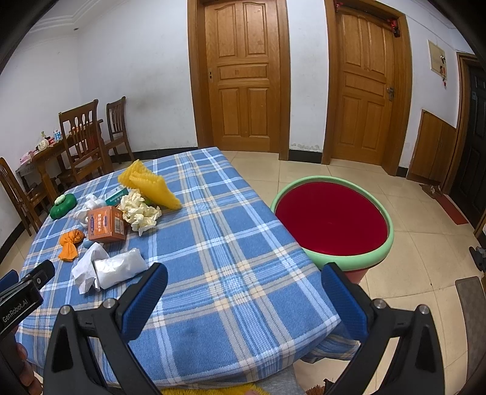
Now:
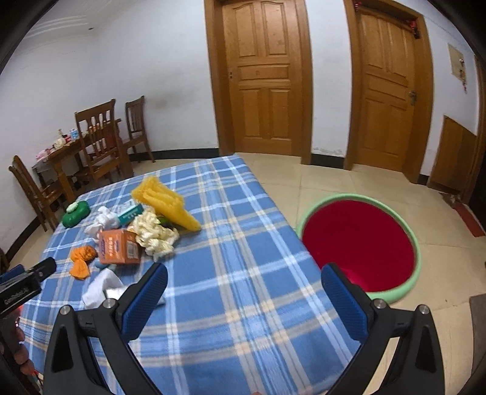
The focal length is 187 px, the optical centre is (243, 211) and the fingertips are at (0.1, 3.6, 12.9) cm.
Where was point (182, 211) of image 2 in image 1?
[165, 189]
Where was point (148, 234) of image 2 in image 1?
[134, 209]
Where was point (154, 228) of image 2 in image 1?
[139, 206]
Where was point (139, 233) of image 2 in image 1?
[125, 210]
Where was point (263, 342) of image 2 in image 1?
[241, 297]
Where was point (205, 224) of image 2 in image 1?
[185, 203]
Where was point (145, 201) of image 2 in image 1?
[131, 184]
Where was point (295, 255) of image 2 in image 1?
[267, 224]
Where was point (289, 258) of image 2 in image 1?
[262, 225]
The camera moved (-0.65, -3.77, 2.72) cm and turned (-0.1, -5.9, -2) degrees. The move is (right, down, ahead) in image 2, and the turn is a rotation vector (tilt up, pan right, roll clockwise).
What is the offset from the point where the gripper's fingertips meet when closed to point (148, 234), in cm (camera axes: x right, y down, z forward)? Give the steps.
In image 1: (134, 209)
Lens distortion: too large to triangulate
Depth by eye ≈ 22.1 cm
Right of the camera ≈ -12.4 cm
Down from the camera ≈ 3.0 cm
From the fingertips = (right, down, depth) − fingertips = (-12.4, 3.0, 22.1) − (0.1, 3.6, 12.9) = (-12.5, -0.6, 9.2) cm
Between the fingers? no
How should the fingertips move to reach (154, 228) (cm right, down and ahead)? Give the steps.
In image 1: (139, 206)
Lens distortion: too large to triangulate
Depth by eye ≈ 23.9 cm
Right of the camera ≈ -12.4 cm
Down from the camera ≈ 2.4 cm
From the fingertips = (right, down, depth) − fingertips = (-12.4, 2.4, 23.9) − (0.1, 3.6, 12.9) = (-12.5, -1.2, 11.0) cm
Between the fingers? no
